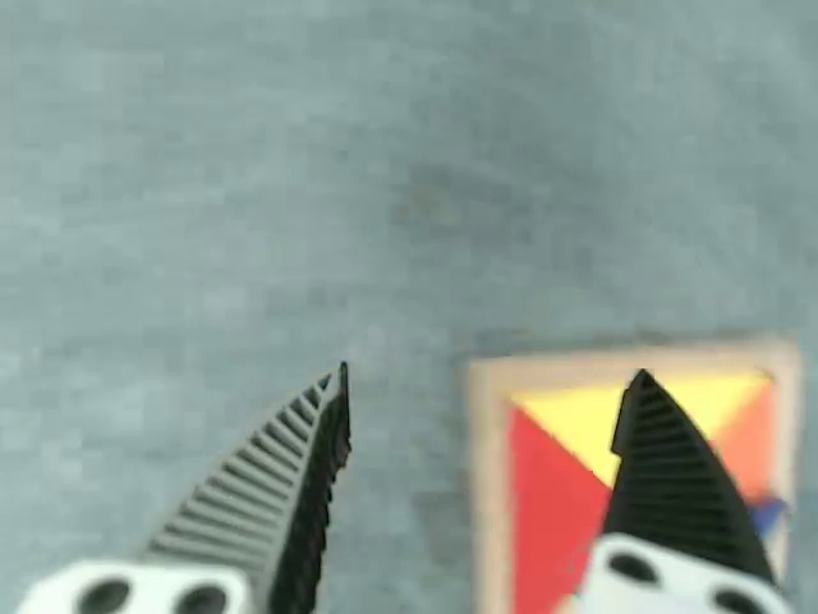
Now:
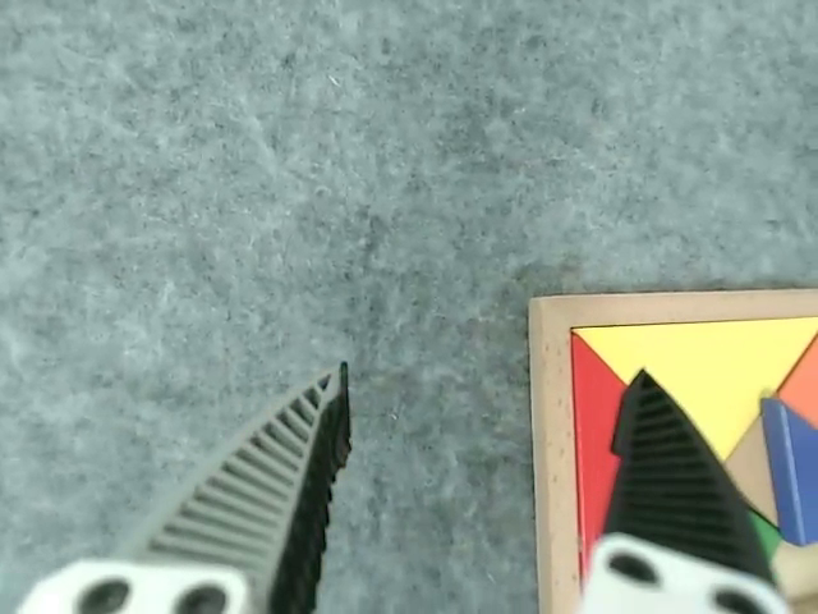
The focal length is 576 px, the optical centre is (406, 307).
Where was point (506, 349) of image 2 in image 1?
[447, 411]
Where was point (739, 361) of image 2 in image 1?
hidden
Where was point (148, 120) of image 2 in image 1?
[109, 216]
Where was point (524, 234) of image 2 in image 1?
[472, 305]
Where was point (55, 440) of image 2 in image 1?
[52, 492]
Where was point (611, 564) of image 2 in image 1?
on the gripper
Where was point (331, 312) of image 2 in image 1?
[283, 383]
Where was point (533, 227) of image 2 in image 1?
[481, 297]
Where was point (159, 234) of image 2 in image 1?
[125, 320]
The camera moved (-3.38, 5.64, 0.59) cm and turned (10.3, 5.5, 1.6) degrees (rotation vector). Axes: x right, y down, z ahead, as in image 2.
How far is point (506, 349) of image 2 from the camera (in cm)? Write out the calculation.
In image 1: (447, 411)
Lens distortion: small
Without the rotation = (447, 411) rotated by (-10.3, -5.5, -1.6) degrees = (397, 522)
Shift in y = 522 - 349 = 173 px
Pixels from centre = 522 - 307 = 215 px
Depth = (focal length · move down - pixels from centre · move ahead) / shift = (576 · 5.64 - 215 · 0.59) / 173 = (3248.64 - 126.85) / 173 = 3121.79 / 173 = 18.0 cm
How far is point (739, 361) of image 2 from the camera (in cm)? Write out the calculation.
In image 1: hidden, so can't triangulate
Estimated depth ≈ 19.2 cm
